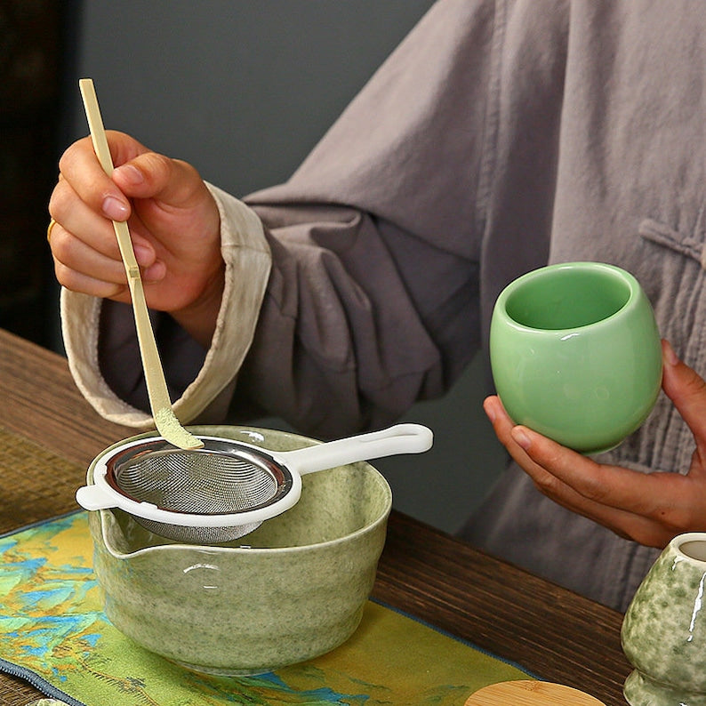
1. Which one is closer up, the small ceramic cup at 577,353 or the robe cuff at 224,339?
The small ceramic cup.
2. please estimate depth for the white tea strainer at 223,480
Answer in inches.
Approximately 27 inches.
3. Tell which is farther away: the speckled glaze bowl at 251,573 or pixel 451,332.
Pixel 451,332.
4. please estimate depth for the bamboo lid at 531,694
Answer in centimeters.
Approximately 61 centimeters.
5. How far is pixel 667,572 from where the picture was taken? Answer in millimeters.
Approximately 608 millimeters.
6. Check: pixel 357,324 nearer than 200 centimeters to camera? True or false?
True.
